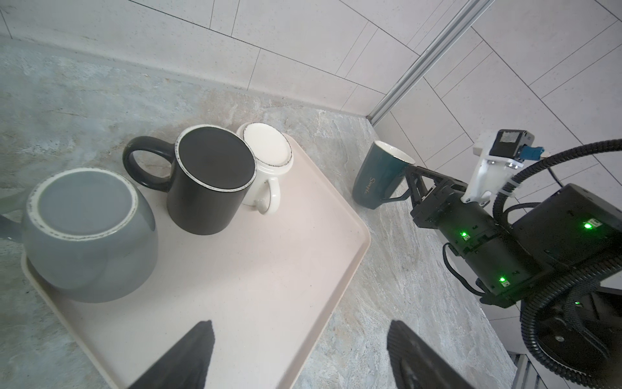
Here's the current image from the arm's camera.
Query: To place the grey mug at (87, 232) at the white mug at (270, 147), would a person move it down or up in the picture?
Result: up
Query: If the robot picked up the grey mug at (87, 232) and set it down at the pink tray at (262, 277), would the object move farther from the camera or closer to the camera?
Result: farther
Query: Horizontally in the image, is the pink tray at (262, 277) on the left or the right of the grey mug at (87, 232)?
Result: right
Query: For a robot that picked up the white mug at (270, 147), which way would it carry it to reach the grey mug at (87, 232), left or right in the frame?
Result: left
Query: Compared with the white mug at (270, 147), is the grey mug at (87, 232) closer to the camera or farther from it?
Result: closer
